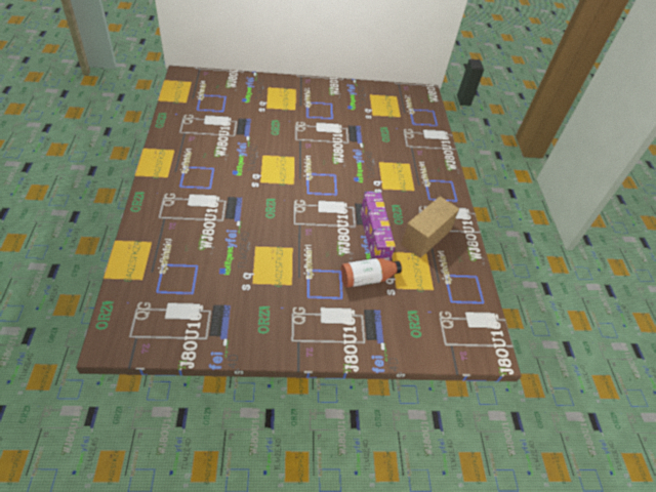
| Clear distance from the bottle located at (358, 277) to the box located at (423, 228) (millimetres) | 70 |
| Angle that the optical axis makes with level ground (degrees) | 50 |
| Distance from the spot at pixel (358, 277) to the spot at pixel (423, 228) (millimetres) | 203 |
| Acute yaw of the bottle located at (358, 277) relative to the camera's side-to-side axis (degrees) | 15 |
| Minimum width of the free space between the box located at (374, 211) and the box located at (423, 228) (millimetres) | 43 |
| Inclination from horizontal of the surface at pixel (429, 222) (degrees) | 0 |
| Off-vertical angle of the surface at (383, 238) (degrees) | 90 |
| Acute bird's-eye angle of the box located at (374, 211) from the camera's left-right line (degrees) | 83 |
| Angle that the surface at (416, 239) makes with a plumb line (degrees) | 0 |
